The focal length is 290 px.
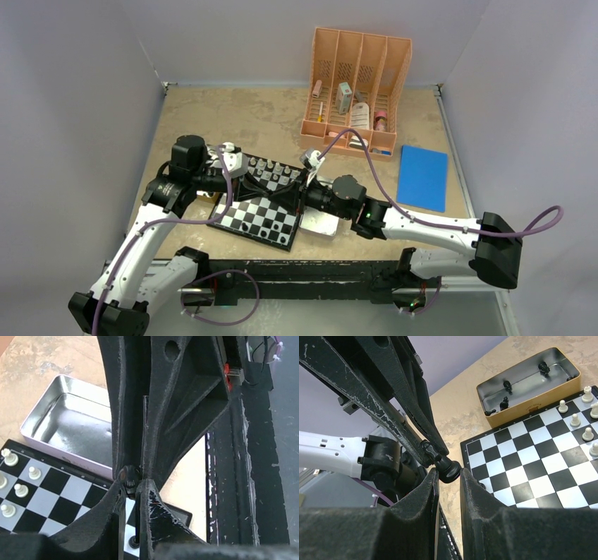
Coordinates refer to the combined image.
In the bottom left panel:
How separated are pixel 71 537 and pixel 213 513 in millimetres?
350

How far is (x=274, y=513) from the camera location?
0.404m

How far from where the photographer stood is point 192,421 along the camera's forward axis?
6.77 inches

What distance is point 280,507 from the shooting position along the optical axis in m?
0.409

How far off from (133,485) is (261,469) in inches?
13.18

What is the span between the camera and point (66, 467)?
39.9 cm

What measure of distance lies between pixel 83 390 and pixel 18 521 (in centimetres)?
21.4

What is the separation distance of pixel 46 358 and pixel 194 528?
380mm

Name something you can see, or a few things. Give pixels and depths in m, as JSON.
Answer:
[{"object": "board", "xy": [66, 496], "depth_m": 0.381}, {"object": "plain silver tray", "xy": [66, 420], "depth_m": 0.449}]

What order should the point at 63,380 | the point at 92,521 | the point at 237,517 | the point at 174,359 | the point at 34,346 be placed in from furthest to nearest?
1. the point at 34,346
2. the point at 63,380
3. the point at 237,517
4. the point at 174,359
5. the point at 92,521

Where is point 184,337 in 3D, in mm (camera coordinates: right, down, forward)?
(16, -50, 126)

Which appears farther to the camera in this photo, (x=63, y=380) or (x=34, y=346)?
(x=34, y=346)

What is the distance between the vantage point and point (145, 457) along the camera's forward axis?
0.498ft

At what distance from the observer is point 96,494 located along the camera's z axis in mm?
385

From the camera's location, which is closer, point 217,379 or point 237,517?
point 217,379

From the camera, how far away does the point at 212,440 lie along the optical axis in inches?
17.86

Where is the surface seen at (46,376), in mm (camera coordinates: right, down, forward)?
(-177, -122, 484)

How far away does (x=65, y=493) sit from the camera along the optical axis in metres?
0.382
